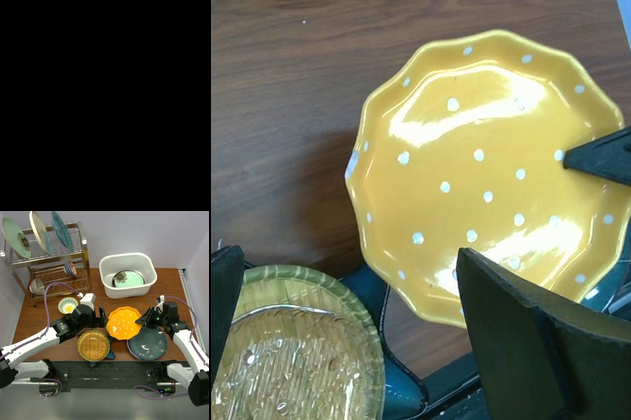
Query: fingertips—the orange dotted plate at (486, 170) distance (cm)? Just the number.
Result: 14.0
